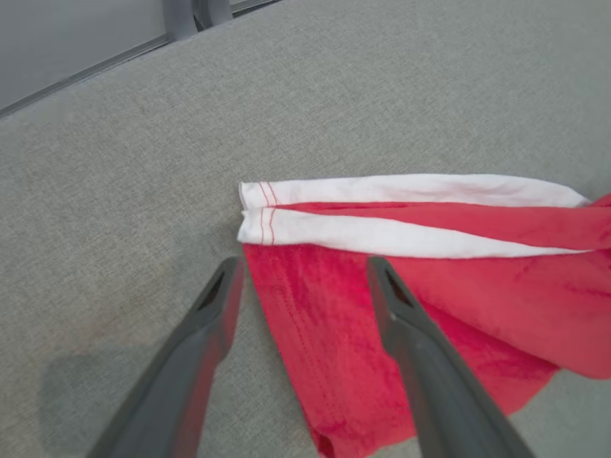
Compare the depth of the spot at pixel 293,240 and the spot at pixel 484,82. Which is farther? Use a full sentence.
In terms of distance to the camera, between the spot at pixel 293,240 and the spot at pixel 484,82 the larger belongs to the spot at pixel 484,82.
how much behind the spot at pixel 34,425 is the spot at pixel 226,46
Use a full sentence.
The depth of the spot at pixel 226,46 exceeds that of the spot at pixel 34,425 by 8.5 centimeters.
does the spot at pixel 88,345 sit further than 9.2 centimeters away from the lens
(yes/no)
Yes.
Which is at a greater distance from the camera, the spot at pixel 465,381 or the spot at pixel 289,285? Use a full sentence.
Seen from the camera, of the spot at pixel 465,381 and the spot at pixel 289,285 the further one is the spot at pixel 289,285.
